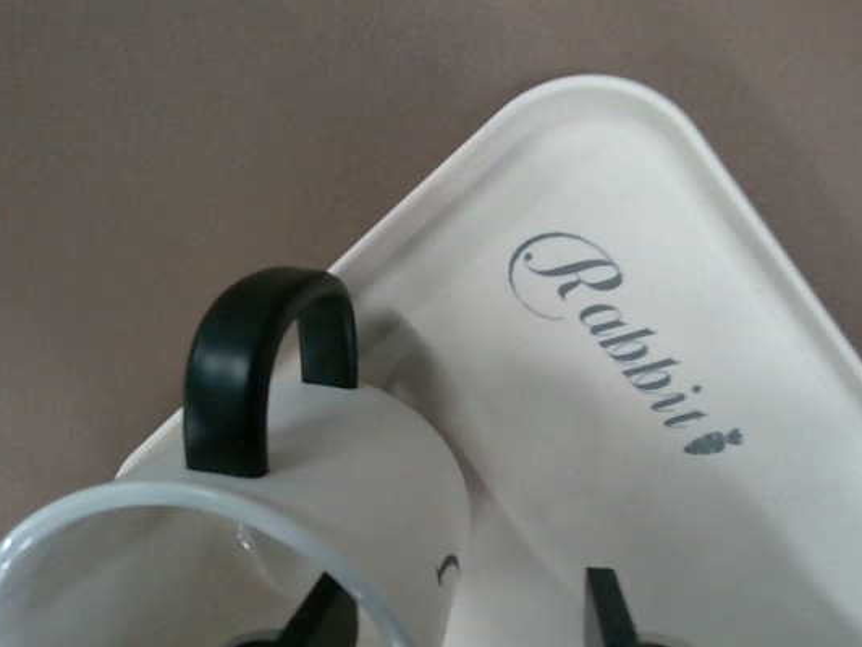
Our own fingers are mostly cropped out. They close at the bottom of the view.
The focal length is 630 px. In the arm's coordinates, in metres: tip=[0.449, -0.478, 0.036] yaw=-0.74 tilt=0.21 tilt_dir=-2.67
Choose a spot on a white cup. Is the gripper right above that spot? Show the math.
White cup: pixel (228, 553)
Where the gripper would land: (485, 537)
Error right in the picture ≈ -0.077 m
Error up in the picture ≈ 0.003 m
Picture right, in the arm's axes = (cos(yaw), sin(yaw)) = (cos(-0.74), sin(-0.74)) = (0.738, -0.674)
Picture up, in the arm's axes = (-sin(yaw), cos(yaw)) = (0.674, 0.738)
Move = error right × picture right + error up × picture up = -0.077 × (0.738, -0.674) + 0.003 × (0.674, 0.738) = (-0.055, 0.054) m
New position = tip + move = (0.449, -0.478) + (-0.055, 0.054) = (0.394, -0.424) m
Distance to move = √((-0.055)² + 0.054²) = 0.077 m
Lined up (within 0.02 m)? 0.077 ≥ 0.02, so no
